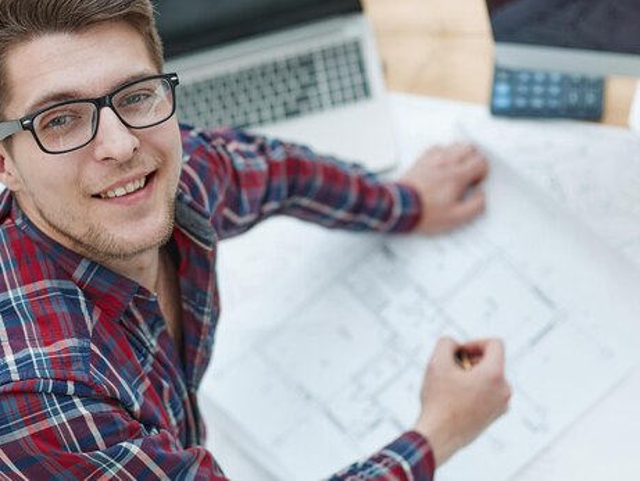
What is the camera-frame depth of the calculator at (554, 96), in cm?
129.9
